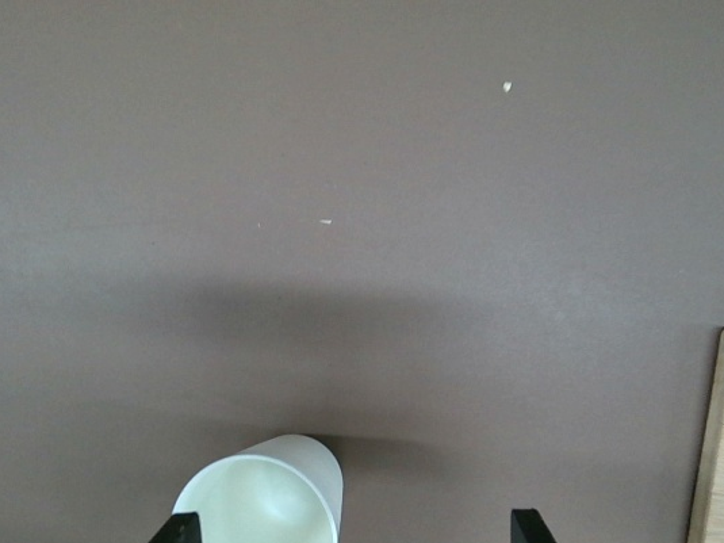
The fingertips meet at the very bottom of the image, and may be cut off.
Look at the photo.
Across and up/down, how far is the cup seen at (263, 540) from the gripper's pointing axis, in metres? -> Left 0.057 m and down 0.069 m
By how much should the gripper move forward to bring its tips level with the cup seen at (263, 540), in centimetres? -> 11.1 cm
